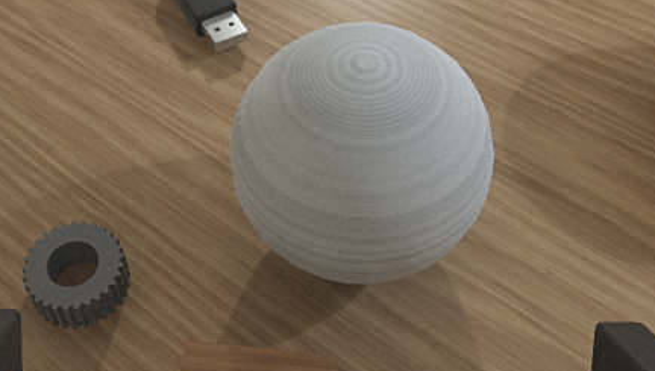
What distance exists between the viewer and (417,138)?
0.194 m

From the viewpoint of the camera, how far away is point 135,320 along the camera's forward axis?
0.764 feet

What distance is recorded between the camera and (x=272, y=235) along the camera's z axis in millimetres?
210

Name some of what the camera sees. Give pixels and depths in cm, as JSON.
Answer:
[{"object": "ball", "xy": [361, 153], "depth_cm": 19.1}, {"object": "USB stick", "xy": [205, 2], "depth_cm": 29.1}, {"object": "gear", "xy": [62, 258], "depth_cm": 23.7}]

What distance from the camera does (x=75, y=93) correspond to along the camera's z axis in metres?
0.280

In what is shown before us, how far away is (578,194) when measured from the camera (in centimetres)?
25.9

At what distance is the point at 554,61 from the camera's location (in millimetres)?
290

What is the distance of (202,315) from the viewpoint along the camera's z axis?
23.4 centimetres
